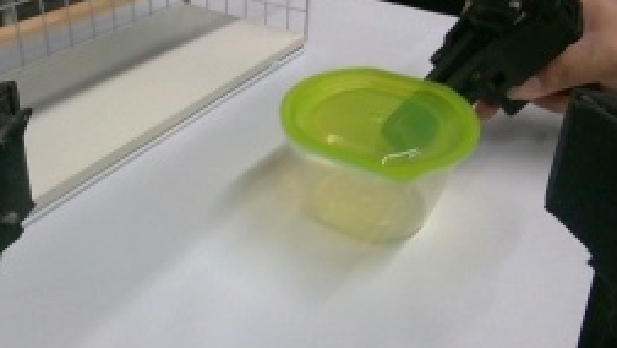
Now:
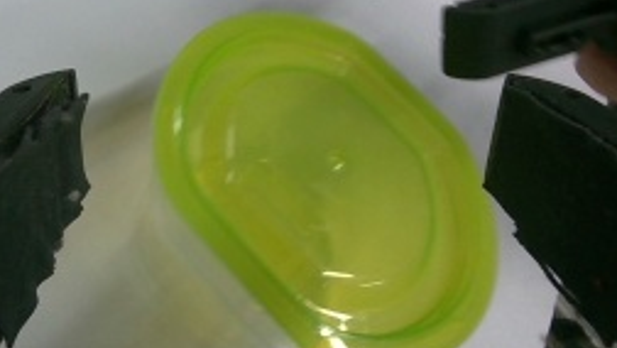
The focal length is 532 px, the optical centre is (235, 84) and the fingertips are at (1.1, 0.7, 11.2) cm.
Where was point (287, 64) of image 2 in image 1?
[339, 92]
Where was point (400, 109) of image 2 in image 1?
[403, 90]
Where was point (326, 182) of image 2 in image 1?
[372, 126]
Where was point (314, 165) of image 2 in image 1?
[363, 122]
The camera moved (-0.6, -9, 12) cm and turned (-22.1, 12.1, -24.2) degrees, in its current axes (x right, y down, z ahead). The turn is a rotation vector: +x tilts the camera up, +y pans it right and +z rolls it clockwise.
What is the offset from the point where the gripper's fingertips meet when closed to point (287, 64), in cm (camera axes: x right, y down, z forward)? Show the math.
Same point in image 1: (339, 92)
Lens distortion: small
Corrected for the turn = (339, 92) rotated by (22.1, -12.1, 24.2) degrees = (262, -94)
Shift in y = -94 - 64 = -158 px
Pixels from centre = -94 - 84 = -178 px
Depth = (focal length · move down - pixels from centre · move ahead) / shift = (532 · (-9) - (-178) · 12) / (-158) = (-4788 - (-2136)) / (-158) = -2652 / (-158) = 16.8 cm
Right of the camera = (x - centre x) · depth / focal length = (287 - 235) · 16.8 / 532 = 1.6 cm
Down from the camera = (y - centre y) · depth / focal length = (64 - 84) · 16.8 / 532 = -0.6 cm
Offset = (right, down, depth) - fingertips = (1.6, -0.6, 16.8) - (1.1, 0.7, 11.2) = (0.5, -1.3, 5.6) cm
Between the fingers? no
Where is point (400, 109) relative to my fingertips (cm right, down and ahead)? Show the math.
Same point in image 1: (403, 90)
Lens distortion: small
Corrected for the turn = (403, 90) rotated by (22.1, -12.1, 24.2) degrees = (319, -67)
Shift in y = -67 - 109 = -176 px
Pixels from centre = -67 - 84 = -151 px
Depth = (focal length · move down - pixels from centre · move ahead) / shift = (532 · (-9) - (-151) · 12) / (-176) = (-4788 - (-1812)) / (-176) = -2976 / (-176) = 16.9 cm
Right of the camera = (x - centre x) · depth / focal length = (400 - 235) · 16.9 / 532 = 5.2 cm
Down from the camera = (y - centre y) · depth / focal length = (109 - 84) · 16.9 / 532 = 0.8 cm
Offset = (right, down, depth) - fingertips = (5.2, 0.8, 16.9) - (1.1, 0.7, 11.2) = (4.1, 0.1, 5.7) cm
Between the fingers? no
